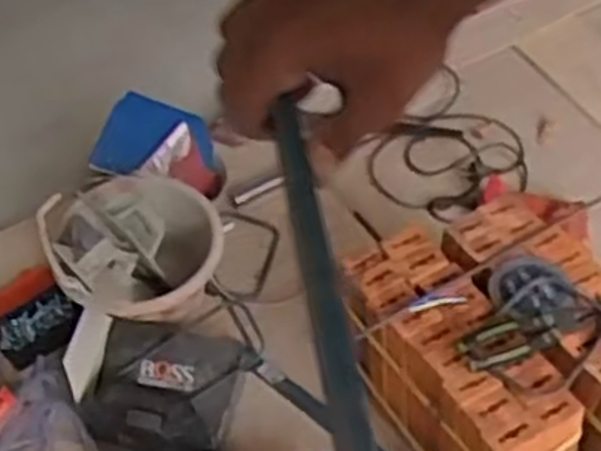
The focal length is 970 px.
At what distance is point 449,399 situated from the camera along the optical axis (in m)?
1.195

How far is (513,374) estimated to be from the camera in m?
1.208

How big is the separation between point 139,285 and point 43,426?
0.246 metres

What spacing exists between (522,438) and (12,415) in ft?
2.237

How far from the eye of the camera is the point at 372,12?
0.445 m

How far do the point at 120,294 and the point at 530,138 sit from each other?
79.9 cm

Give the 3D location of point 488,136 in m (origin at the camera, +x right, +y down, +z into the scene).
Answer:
(0.317, -0.151, 1.731)

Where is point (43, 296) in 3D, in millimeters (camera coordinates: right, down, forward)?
(-398, 110, 1470)

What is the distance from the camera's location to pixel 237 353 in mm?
1408

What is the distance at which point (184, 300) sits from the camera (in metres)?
1.386

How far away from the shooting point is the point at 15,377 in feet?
4.659

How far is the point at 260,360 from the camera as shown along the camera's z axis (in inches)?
56.52

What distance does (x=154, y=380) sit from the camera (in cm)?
137.6

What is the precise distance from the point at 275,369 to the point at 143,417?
0.228m

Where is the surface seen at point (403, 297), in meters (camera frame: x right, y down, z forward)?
(0.130, 0.094, 1.283)

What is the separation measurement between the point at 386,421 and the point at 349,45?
103.9 centimetres

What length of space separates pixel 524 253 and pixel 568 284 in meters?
0.074

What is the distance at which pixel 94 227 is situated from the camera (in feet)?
4.667

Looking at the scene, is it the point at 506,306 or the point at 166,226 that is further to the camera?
the point at 166,226
